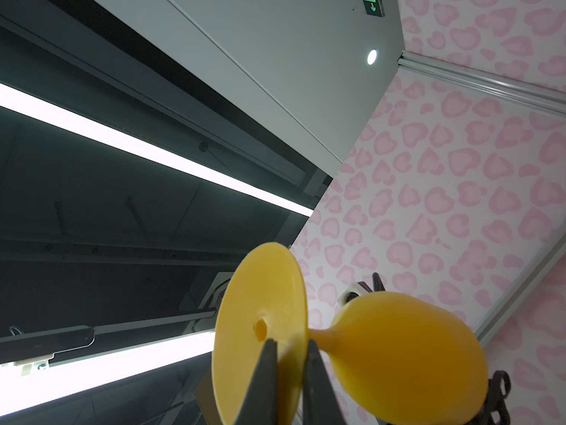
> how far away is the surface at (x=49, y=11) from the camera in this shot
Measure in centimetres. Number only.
137.1
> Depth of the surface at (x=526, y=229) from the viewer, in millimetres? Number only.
568
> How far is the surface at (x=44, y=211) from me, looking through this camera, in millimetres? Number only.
2047
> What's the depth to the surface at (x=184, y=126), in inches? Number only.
91.9
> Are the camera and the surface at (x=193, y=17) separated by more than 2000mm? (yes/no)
no
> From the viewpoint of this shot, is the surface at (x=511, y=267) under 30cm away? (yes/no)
no
